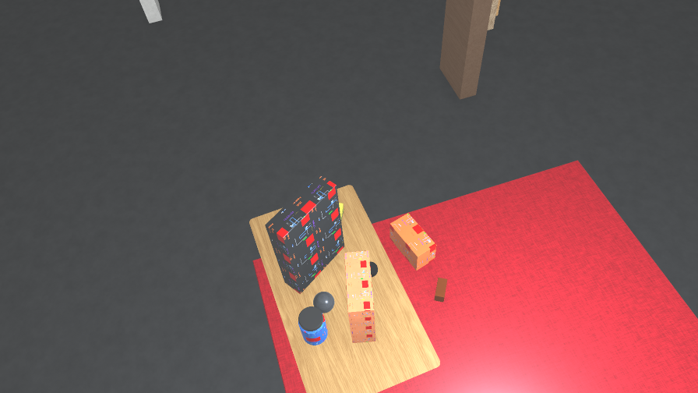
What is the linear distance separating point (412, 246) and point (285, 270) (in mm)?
339

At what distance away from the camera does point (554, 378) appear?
1291 mm

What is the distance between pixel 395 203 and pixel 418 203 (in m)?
0.113

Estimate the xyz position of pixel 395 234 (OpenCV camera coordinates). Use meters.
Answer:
(0.126, 0.103, 1.483)

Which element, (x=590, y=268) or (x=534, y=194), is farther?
(x=534, y=194)

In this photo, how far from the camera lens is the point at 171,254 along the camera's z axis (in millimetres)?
2550

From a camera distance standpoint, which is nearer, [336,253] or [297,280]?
[297,280]

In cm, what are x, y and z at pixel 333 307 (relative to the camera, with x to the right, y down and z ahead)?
(-4.1, 28.7, 140.7)

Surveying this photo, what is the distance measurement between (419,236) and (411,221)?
0.174 feet

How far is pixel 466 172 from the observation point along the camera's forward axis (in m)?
2.725

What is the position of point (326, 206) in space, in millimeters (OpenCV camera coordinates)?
(-54, 24, 1317)

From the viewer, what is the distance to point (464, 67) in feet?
9.294

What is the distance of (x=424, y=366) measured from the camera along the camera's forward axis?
1.326 metres

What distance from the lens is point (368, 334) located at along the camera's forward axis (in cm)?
132.7

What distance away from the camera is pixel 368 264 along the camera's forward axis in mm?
1282

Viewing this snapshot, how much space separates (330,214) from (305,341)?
324mm

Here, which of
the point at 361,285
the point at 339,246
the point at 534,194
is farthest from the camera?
the point at 534,194

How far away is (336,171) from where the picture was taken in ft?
9.115

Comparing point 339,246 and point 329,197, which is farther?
point 339,246

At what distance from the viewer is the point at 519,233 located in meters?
1.528

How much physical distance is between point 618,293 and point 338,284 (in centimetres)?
72.8

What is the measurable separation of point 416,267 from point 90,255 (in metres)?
1.792

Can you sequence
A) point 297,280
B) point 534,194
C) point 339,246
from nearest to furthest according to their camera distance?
point 297,280, point 339,246, point 534,194
